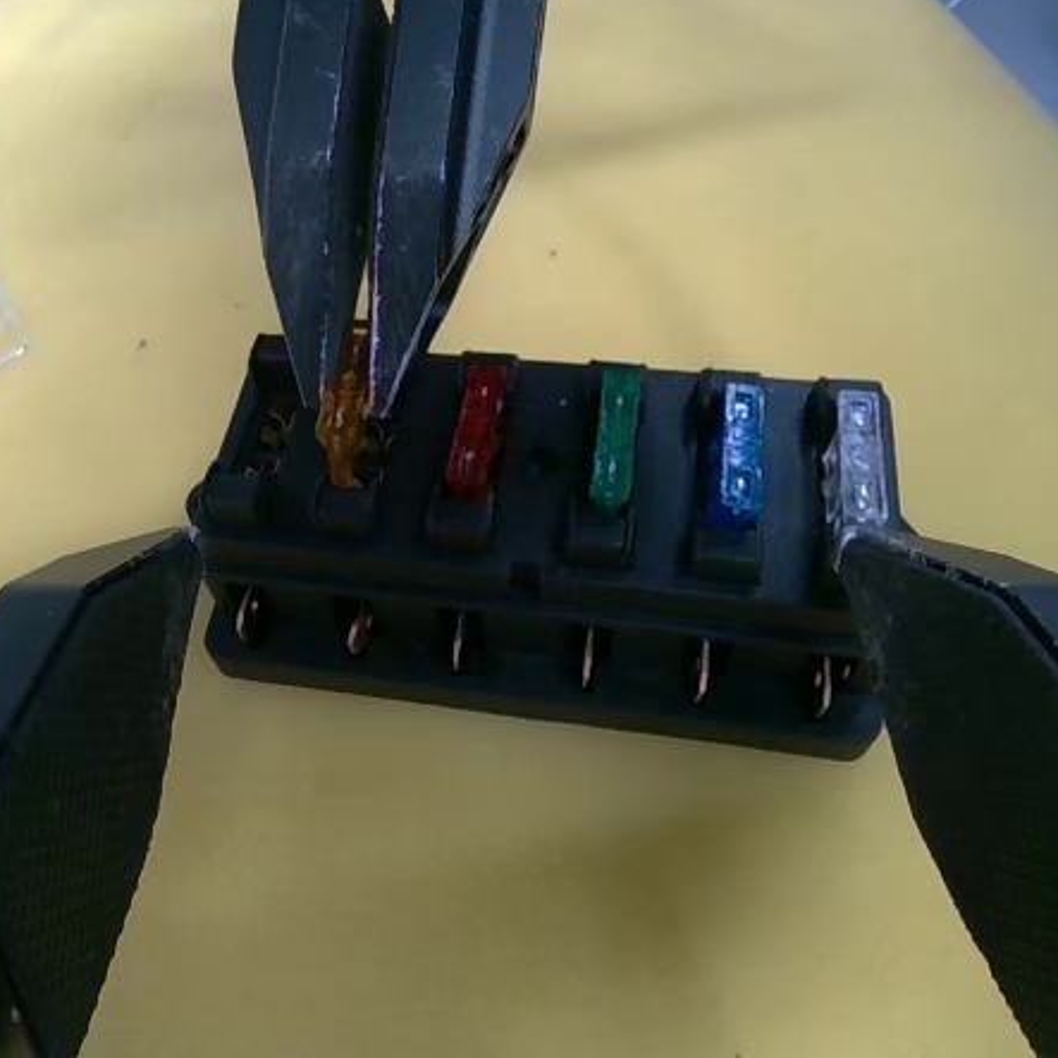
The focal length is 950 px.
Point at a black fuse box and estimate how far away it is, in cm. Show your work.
Pixel: (521, 603)
Opposite edges: (525, 714), (558, 365)
Span in the image = √((558 - 525)² + (714 - 365)²) = 351 px
Real span ≈ 4.8 cm
Depth = focal length × real span / span in the image = 950 × 4.8 / 351 = 13.0 cm
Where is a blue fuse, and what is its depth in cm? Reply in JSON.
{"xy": [734, 483], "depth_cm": 11.6}
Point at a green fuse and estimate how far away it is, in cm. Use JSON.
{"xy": [612, 474], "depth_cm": 11.8}
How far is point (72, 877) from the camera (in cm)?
7.0
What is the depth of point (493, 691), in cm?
12.9
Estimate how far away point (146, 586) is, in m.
0.08
